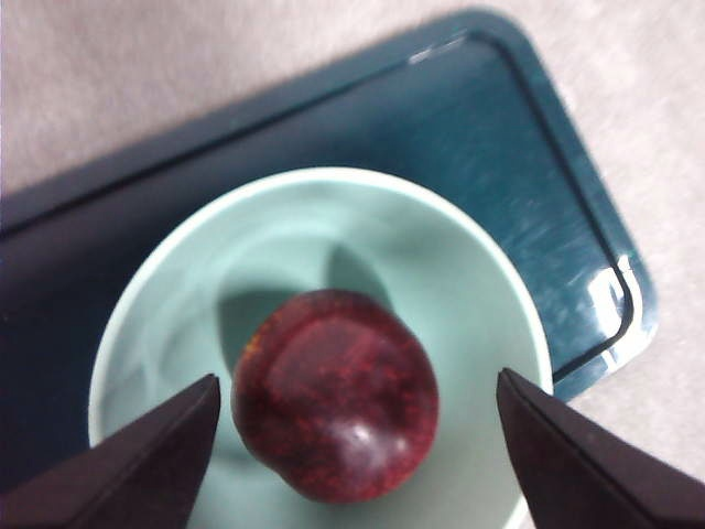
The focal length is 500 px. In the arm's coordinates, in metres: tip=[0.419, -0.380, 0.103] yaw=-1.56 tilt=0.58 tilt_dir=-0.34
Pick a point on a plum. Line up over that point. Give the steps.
Plum: pixel (336, 411)
Going straight down, the gripper lands at: (358, 383)
Error right in the image ≈ -0.006 m
Error up in the image ≈ -0.007 m
Image right, in the arm's axes = (cos(yaw), sin(yaw)) = (cos(-1.56), sin(-1.56)) = (0.011, -1.000)
Image up, in the arm's axes = (-sin(yaw), cos(yaw)) = (1.000, 0.011)
Move = error right · image right + error up · image up = -0.006 · (0.011, -1.000) + (-0.007) · (1.000, 0.011) = (-0.007, 0.006) m
Goal = tip + move = (0.419, -0.380) + (-0.007, 0.006) = (0.412, -0.374) m
Distance to move = √((-0.007)² + 0.006²) = 0.009 m
Lined up already (within 0.02 m)? 0.009 < 0.02, so yes
